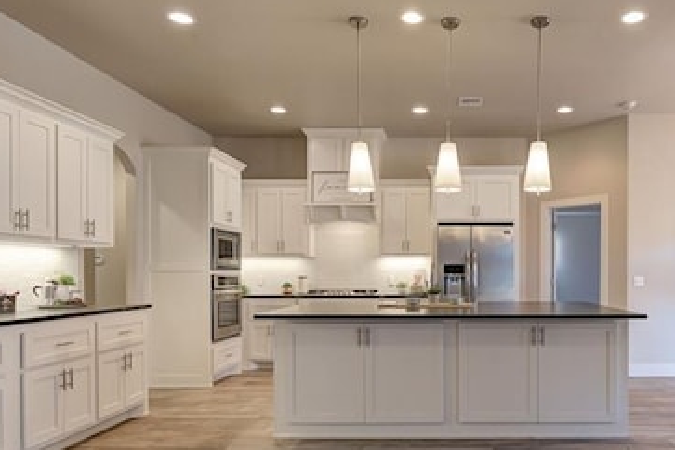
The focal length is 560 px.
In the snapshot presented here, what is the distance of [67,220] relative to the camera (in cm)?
467

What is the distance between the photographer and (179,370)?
6141 millimetres

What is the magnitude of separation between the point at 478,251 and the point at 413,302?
225 centimetres

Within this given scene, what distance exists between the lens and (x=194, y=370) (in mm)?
6117

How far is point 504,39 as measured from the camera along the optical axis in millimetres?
4225

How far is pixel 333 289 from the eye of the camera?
7487 mm

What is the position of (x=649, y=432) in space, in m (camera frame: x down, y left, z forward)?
(1.55, -2.33, 3.76)

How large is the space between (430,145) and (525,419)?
4.59 m

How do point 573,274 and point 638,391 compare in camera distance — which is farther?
point 573,274

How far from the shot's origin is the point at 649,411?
4295 mm

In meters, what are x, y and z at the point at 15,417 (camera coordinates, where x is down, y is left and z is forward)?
(1.14, 1.83, 3.60)

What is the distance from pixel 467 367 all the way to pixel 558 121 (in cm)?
386

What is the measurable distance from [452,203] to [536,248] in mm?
1356

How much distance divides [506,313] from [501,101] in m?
2.87

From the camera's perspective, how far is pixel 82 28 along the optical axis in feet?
15.2

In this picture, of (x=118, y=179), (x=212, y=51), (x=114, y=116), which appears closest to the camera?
(x=212, y=51)

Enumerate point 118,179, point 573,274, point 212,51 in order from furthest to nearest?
point 573,274, point 118,179, point 212,51

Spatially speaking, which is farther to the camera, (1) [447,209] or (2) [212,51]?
(1) [447,209]

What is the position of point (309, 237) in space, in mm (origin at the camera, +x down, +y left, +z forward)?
(167, 304, 7292)

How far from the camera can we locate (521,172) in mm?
6704

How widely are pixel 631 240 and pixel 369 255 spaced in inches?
130

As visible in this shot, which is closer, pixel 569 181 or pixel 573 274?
pixel 569 181

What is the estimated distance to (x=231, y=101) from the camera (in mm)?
6368
